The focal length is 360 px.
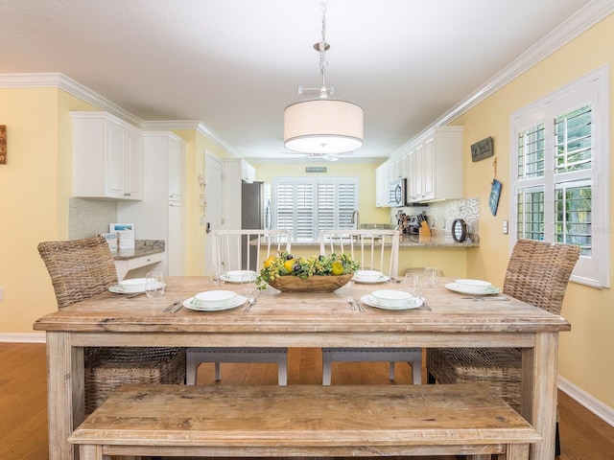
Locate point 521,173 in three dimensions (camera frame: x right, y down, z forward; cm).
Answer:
(169, -44, 284)

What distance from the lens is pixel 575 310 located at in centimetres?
229

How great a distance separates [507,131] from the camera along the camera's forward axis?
9.93ft

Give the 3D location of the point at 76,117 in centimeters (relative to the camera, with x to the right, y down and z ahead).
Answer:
(-211, -103, 329)

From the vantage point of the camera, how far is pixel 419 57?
8.85ft

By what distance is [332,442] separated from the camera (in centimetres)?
115

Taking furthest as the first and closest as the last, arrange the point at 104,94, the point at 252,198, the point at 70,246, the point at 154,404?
the point at 252,198
the point at 104,94
the point at 70,246
the point at 154,404

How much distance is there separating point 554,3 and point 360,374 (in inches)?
103

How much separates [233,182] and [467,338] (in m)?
4.82

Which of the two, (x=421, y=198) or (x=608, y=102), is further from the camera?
(x=421, y=198)

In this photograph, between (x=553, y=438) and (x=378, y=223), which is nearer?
(x=553, y=438)

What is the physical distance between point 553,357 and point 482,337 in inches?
11.0

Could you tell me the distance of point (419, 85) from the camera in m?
3.27

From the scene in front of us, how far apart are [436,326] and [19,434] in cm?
217

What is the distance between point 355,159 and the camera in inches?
283

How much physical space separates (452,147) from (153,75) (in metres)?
3.02

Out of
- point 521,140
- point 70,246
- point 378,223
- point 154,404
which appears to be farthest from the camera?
point 378,223

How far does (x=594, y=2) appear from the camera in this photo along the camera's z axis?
2.00m

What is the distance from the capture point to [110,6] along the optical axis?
206 cm

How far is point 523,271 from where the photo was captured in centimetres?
189

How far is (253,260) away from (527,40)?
4116 millimetres

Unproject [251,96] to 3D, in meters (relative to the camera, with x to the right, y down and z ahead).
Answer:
(-0.54, -1.32, 3.54)
